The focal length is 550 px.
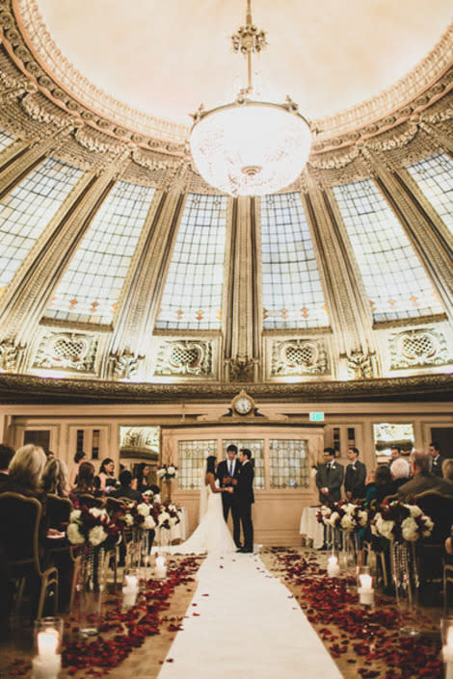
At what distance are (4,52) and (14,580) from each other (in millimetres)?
11473

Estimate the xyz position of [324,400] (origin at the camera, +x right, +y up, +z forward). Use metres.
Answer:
(3.10, -1.92, 17.55)

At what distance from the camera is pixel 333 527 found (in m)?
7.51

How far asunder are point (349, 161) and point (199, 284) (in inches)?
247

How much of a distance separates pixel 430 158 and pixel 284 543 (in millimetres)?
10853

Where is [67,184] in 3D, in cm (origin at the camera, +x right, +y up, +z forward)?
(-462, 452, 1612)

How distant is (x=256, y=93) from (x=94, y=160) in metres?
6.65

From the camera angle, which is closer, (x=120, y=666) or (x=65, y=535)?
(x=120, y=666)

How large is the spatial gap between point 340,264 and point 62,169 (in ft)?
28.9

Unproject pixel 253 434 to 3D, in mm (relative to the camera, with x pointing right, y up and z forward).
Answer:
(608, -2189, 12703)

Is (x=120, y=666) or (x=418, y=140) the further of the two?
(x=418, y=140)

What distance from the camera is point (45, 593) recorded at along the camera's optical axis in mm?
4688

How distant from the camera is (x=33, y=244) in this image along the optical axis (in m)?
16.6

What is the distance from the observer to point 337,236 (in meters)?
17.3

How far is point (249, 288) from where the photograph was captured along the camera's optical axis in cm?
1831

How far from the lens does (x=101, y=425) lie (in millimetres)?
17609

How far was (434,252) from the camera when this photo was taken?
16.2m

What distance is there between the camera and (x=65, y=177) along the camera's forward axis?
16.0m

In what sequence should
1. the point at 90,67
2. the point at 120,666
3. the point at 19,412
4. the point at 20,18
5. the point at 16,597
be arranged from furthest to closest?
the point at 19,412 → the point at 90,67 → the point at 20,18 → the point at 16,597 → the point at 120,666

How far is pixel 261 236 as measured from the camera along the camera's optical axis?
718 inches

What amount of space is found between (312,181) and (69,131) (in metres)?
7.01

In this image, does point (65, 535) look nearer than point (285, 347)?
Yes

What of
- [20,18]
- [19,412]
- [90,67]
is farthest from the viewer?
[19,412]
